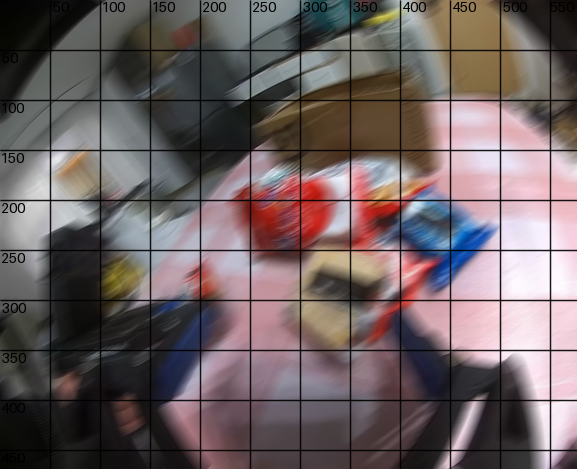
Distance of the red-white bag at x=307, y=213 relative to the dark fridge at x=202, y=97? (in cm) 261.6 centimetres
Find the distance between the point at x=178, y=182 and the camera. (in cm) 315.5 centimetres
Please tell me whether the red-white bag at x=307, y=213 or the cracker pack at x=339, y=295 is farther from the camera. The red-white bag
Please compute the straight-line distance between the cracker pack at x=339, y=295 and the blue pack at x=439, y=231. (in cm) 9.1 centimetres
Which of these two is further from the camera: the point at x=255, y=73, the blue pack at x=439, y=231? The point at x=255, y=73
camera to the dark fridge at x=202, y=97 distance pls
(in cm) 187.4 centimetres
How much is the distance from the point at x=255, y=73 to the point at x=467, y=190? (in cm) 240.0 centimetres
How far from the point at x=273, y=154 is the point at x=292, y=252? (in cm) 15.4 centimetres
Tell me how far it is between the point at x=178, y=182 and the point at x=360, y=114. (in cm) 372.6 centimetres
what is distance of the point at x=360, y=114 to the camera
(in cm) 20.5 centimetres
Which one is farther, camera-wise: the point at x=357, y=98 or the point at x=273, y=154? The point at x=273, y=154
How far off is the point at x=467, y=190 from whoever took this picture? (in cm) 18.4 centimetres
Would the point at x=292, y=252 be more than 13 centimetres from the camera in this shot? Yes
